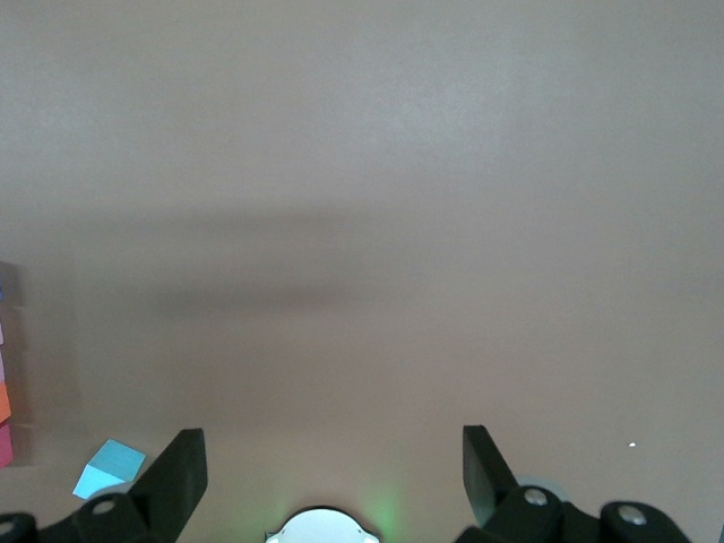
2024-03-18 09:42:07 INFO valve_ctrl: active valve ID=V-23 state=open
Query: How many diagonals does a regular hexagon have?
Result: A regular hexagon has nine diagonals.
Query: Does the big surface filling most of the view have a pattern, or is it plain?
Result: It is plain, with no printed pattern, just soft shadows and a faint sheen.
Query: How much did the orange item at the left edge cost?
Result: I can't tell its price from a photo.
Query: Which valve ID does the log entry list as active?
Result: V-23
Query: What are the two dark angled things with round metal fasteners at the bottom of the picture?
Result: The gripper's fingers
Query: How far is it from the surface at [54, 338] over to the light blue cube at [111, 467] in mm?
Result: 209 mm
